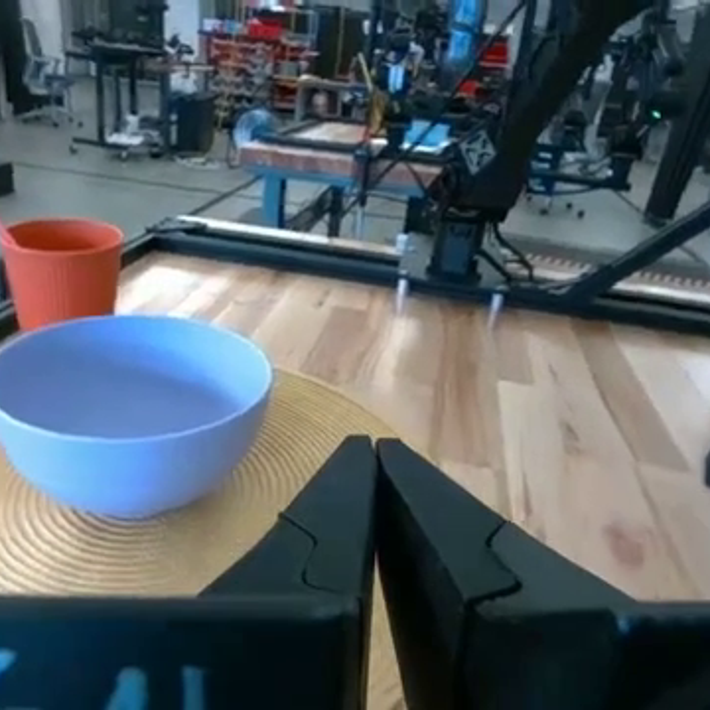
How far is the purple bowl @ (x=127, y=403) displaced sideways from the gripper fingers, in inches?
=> Left by 5.3 inches.
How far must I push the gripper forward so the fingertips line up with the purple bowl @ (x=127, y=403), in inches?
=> 10.6 inches.
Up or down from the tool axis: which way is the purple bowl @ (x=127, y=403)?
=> Down.
